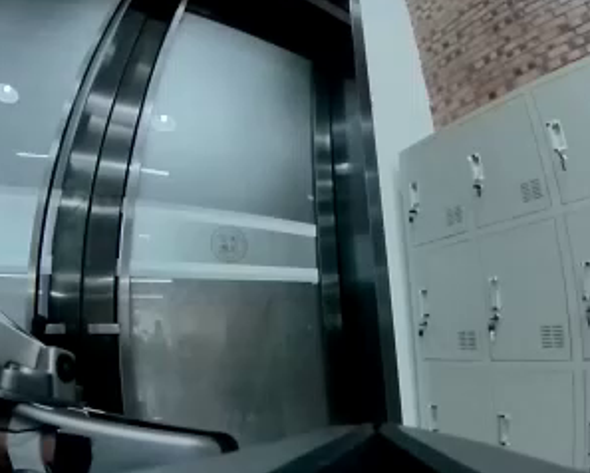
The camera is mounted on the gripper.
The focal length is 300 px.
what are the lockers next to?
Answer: they're next to the frosted glass panel with the dark metal frame.
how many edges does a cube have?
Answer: twelve edges
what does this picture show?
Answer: it shows a frosted glass panel in a dark metal frame beside a set of pale grey lockers, with some brick wall above.
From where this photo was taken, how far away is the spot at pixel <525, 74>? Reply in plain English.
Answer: Roughly 44.3 in from the viewpoint.
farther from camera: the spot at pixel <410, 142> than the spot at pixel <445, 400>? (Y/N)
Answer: Y
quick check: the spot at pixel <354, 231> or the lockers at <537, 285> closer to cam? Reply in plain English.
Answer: The lockers at <537, 285>, by the look of it.
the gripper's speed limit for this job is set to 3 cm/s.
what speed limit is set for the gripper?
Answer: the speed limit is 3 cm/s.
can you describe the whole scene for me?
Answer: the view is tilted and shows a frosted glass door or panel set in a dark, shiny metal frame, with a small round emblem on the glass. to the right there's a bank of pale grey lockers with handles and small vents, and a brick wall shows above them. parts of what looks like the gripper poke in along the bottom and lower left.
